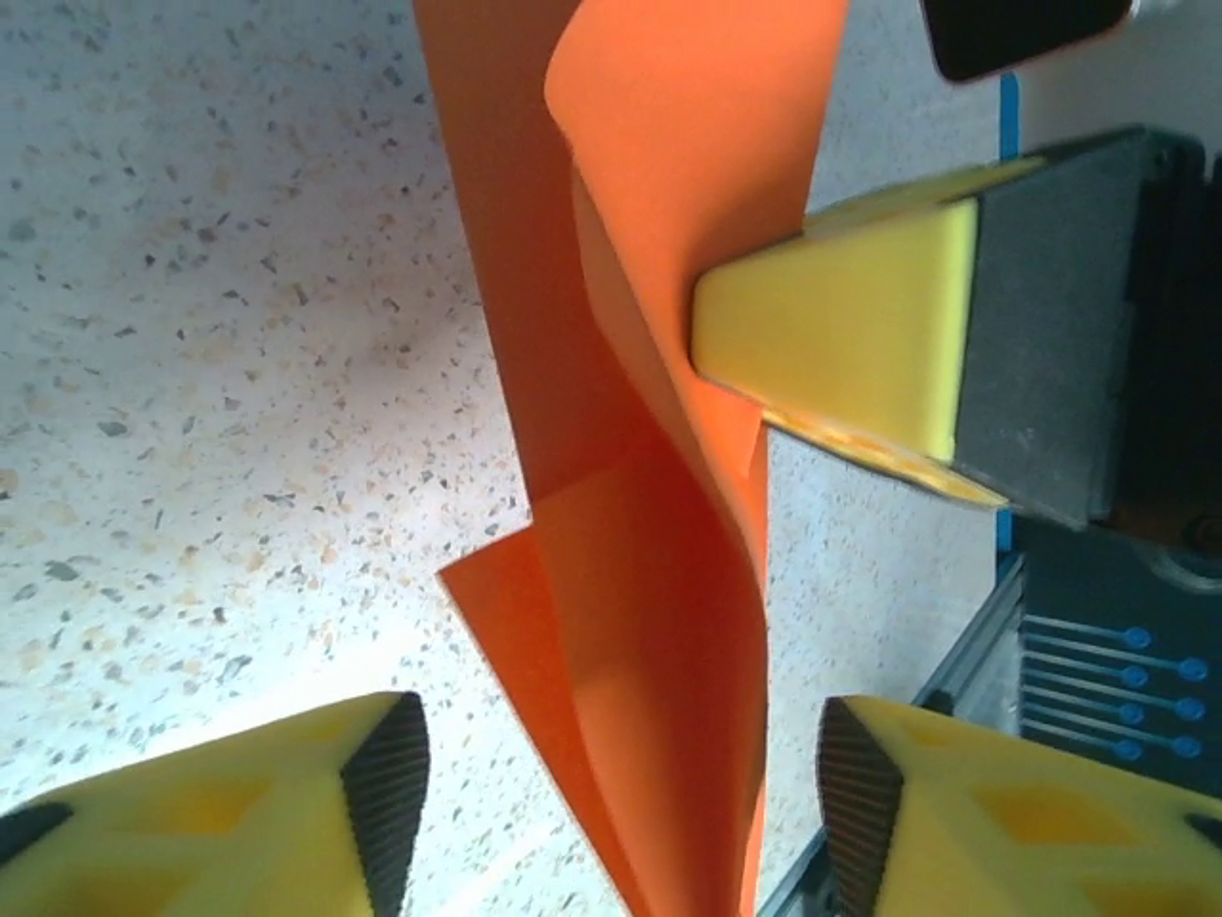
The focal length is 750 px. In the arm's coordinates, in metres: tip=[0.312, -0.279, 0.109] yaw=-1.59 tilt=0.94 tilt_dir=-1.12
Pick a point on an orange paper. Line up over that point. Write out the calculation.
Orange paper: pixel (613, 616)
Spot straight below the gripper: (593, 720)
Gap right in the picture ~ 0.004 m
Gap up in the picture ~ 0.013 m
Picture right, in the arm's axes = (cos(yaw), sin(yaw)) = (cos(-1.59), sin(-1.59)) = (-0.019, -1.000)
Picture up, in the arm's axes = (-sin(yaw), cos(yaw)) = (1.000, -0.019)
Move = gap right * picture right + gap up * picture up = 0.004 * (-0.019, -1.000) + 0.013 * (1.000, -0.019) = (0.013, -0.004) m
New position = tip + move = (0.312, -0.279) + (0.013, -0.004) = (0.325, -0.283) m
Length of the move = sqrt(0.013**2 + (-0.004)**2) = 0.014 m
Lined up to begin with (within 0.02 m)? 0.014 < 0.02, so yes
